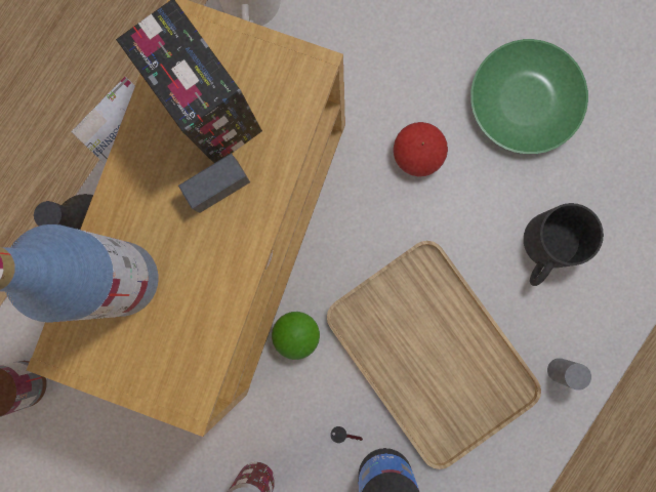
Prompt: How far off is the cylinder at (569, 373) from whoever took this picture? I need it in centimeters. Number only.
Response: 100.3

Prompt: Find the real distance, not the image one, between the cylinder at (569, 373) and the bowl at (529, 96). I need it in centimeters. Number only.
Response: 39.6

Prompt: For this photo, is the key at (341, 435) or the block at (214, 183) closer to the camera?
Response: block

